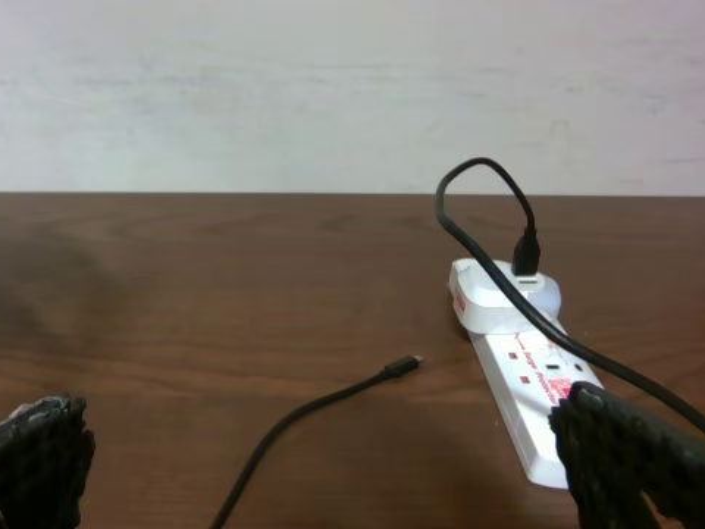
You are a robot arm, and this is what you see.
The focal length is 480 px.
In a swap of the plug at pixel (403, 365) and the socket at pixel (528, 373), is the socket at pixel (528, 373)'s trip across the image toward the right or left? left
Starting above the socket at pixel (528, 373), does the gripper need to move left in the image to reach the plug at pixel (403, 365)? yes
